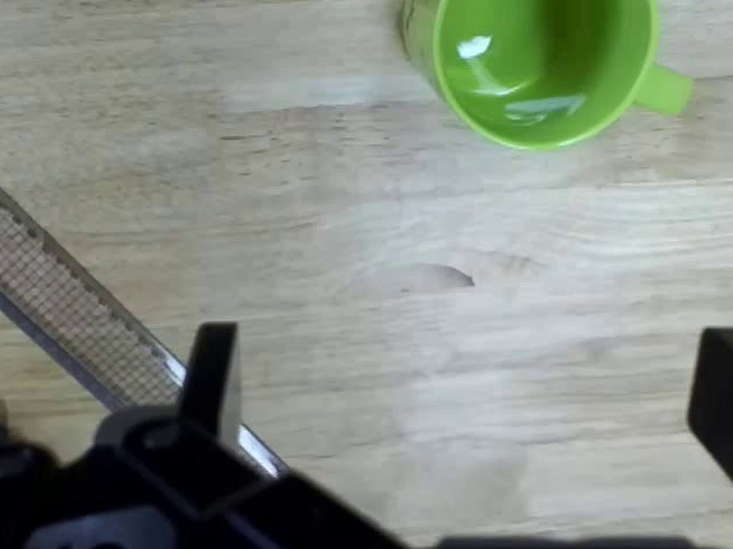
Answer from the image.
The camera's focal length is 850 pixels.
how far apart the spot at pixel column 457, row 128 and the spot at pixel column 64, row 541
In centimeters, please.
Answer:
34.5
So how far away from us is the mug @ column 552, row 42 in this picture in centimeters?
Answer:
40.7
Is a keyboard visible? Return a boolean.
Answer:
False
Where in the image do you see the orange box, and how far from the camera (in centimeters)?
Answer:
Orange box not found
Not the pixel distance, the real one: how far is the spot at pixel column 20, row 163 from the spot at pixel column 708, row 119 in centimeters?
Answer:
34.5
